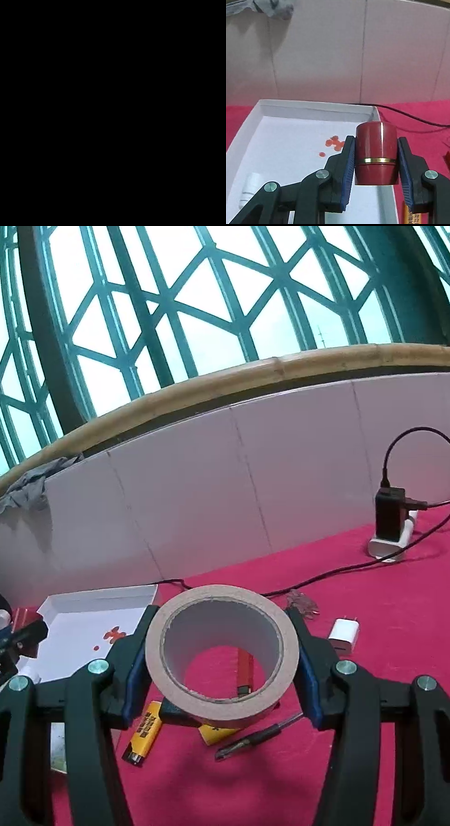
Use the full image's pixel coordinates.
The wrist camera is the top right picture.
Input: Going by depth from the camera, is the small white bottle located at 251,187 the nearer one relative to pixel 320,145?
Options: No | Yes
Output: Yes
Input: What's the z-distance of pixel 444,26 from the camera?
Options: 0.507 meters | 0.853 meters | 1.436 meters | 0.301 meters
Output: 0.301 meters
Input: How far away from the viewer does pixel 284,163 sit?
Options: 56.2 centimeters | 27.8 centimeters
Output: 27.8 centimeters
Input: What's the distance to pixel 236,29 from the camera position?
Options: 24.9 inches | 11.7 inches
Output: 11.7 inches
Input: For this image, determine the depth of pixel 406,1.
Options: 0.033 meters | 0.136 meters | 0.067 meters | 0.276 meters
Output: 0.276 meters
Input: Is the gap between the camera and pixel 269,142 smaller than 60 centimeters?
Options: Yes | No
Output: Yes
